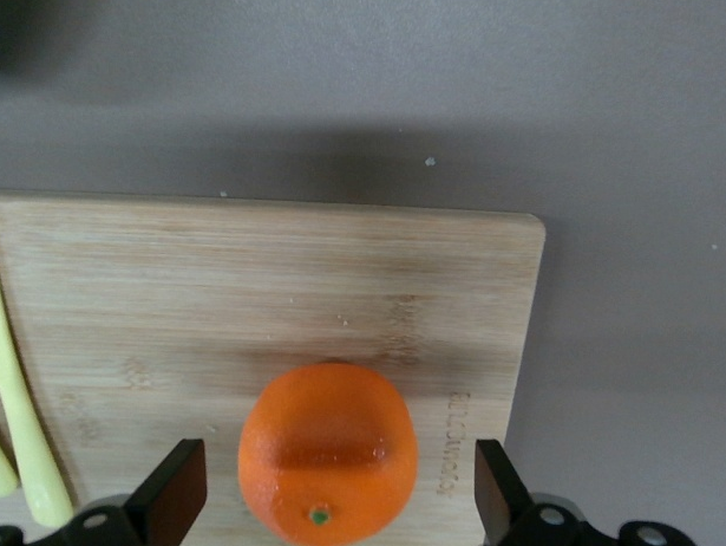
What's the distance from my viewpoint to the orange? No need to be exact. 167 mm
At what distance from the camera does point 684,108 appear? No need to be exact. 177 mm
